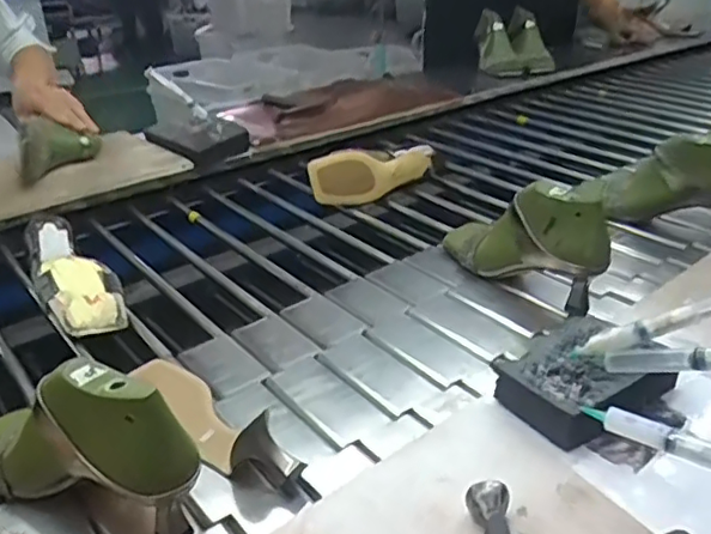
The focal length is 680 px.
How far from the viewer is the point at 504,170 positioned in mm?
1190

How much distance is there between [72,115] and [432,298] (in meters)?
0.690

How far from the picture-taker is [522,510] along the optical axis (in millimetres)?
452

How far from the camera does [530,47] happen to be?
1707mm

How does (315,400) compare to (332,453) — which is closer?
(332,453)

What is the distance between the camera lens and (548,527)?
17.28 inches

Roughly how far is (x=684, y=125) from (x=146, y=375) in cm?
135.5

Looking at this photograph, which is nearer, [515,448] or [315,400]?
[515,448]

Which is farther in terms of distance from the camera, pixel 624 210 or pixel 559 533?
pixel 624 210

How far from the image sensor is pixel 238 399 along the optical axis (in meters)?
0.643

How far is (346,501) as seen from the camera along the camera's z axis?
0.464 m

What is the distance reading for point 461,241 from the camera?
33.60 inches

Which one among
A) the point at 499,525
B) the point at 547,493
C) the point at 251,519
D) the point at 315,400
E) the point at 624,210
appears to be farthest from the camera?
the point at 624,210

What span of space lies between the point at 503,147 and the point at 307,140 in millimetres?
385

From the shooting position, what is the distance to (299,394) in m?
0.650

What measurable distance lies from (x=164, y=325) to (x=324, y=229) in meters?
0.324

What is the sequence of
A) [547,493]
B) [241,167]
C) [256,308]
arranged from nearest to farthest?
[547,493], [256,308], [241,167]

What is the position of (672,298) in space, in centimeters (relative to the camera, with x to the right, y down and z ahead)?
(32.5, 3.3, 69.8)

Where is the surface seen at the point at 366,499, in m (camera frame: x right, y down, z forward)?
(0.008, 0.160, 0.467)

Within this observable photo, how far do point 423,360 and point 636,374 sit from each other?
0.751ft

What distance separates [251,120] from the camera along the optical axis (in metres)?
1.387

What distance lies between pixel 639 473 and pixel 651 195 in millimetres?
554

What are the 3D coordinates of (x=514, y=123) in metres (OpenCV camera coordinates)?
(0.336, -0.303, 1.439)
